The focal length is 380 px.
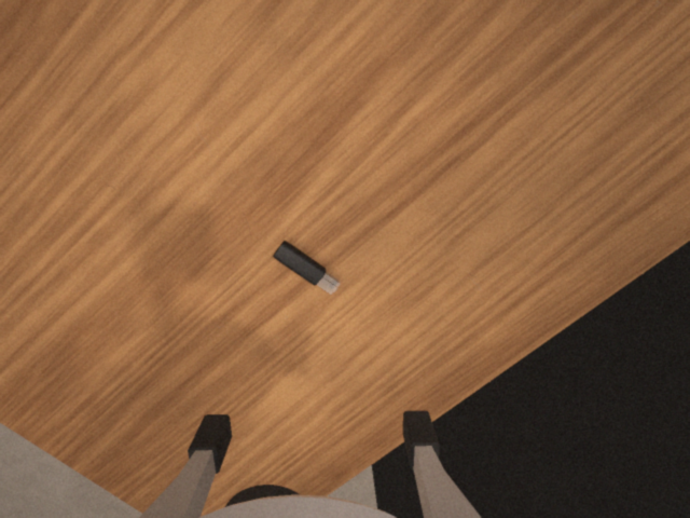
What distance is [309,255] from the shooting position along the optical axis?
294 millimetres

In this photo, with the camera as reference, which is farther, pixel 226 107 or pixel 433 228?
pixel 433 228

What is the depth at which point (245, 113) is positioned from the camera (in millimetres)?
259

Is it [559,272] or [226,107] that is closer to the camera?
[226,107]

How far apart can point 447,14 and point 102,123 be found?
24.2cm

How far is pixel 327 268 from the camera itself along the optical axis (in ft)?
0.980

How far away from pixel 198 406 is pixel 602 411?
58.0cm

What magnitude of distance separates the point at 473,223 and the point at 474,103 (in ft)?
0.286

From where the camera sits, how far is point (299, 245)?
0.292 metres

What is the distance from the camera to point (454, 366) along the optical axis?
0.334 meters

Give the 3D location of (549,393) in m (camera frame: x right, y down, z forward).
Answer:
(0.355, 0.233, 0.653)

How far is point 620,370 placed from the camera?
23.52 inches

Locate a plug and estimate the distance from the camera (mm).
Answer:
(305, 267), 285 mm

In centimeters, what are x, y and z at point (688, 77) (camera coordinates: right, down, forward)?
(24.1, -12.8, 26.5)

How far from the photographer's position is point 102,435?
0.341 meters

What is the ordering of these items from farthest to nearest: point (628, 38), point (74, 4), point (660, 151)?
1. point (660, 151)
2. point (628, 38)
3. point (74, 4)

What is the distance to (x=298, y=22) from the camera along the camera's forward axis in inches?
9.56

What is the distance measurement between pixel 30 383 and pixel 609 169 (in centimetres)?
49.9
